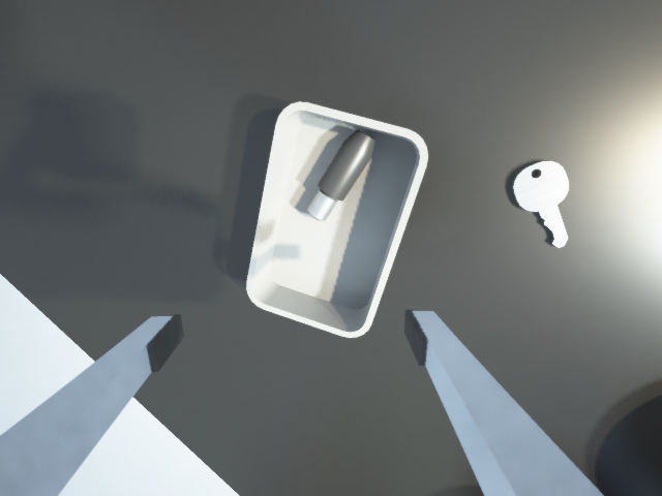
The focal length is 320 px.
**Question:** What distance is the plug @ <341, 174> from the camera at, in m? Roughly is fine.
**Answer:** I'd say 0.14m.

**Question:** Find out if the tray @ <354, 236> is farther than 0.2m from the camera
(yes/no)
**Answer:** no

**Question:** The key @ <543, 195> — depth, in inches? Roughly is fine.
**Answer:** 5in, roughly.

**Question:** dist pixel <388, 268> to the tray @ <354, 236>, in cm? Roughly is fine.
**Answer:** My estimate is 3cm.

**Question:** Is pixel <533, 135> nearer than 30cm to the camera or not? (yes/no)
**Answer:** yes

